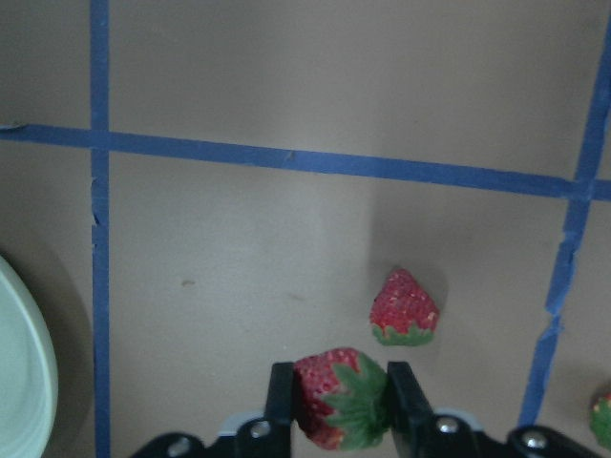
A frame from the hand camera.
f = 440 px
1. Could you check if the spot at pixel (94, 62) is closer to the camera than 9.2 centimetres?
No
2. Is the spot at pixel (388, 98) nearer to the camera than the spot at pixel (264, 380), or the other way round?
spot at pixel (388, 98)
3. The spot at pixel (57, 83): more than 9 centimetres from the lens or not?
Yes
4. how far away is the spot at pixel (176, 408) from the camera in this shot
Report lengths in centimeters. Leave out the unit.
25.6
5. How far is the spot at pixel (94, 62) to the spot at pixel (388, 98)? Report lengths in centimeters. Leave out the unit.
14.5
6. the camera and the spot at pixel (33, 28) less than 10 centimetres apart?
No
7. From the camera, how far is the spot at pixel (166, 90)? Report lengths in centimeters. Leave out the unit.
21.7
